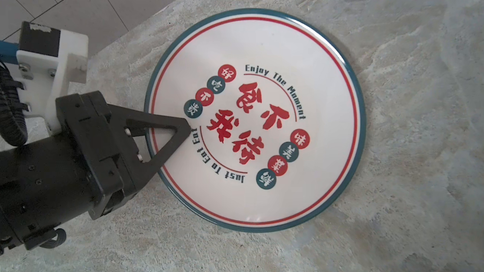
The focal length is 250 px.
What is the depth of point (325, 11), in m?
0.291
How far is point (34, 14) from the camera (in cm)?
34.1
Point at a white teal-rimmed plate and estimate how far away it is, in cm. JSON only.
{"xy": [252, 74], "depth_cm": 25.9}
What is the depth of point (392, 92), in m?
0.240
